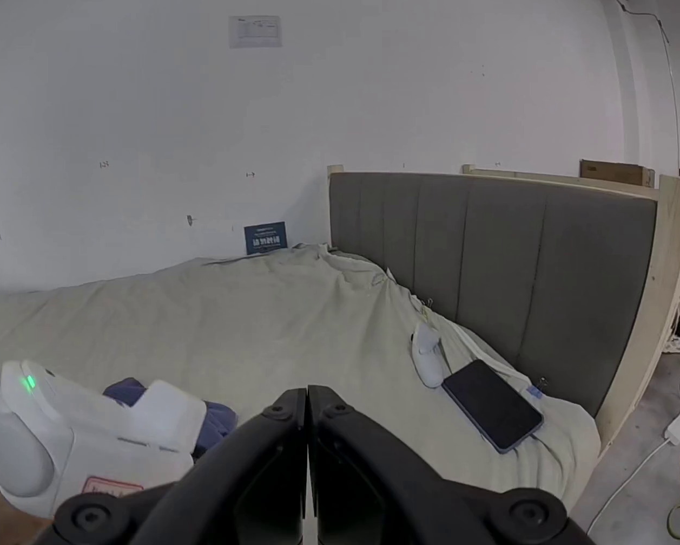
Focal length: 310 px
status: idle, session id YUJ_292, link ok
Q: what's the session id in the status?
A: YUJ_292
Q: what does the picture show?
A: A black gripper reaches over a surface covered in pale cloth, with a few devices lying on it and a white wall behind.
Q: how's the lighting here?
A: Dim and a bit flat, but usable.
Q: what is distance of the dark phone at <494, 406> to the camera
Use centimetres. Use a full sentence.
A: The camera is separated from the dark phone at <494, 406> by 38.1 centimeters.
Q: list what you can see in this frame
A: A dark phone, a white handheld device, a white device with a green light, some dark blue fabric, a small dark blue card, a pale cloth, a grey padded panel and black gripper fingers.
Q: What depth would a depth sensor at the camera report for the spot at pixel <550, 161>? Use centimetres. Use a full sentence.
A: The range from the camera to the spot at pixel <550, 161> is 190.8 centimeters.
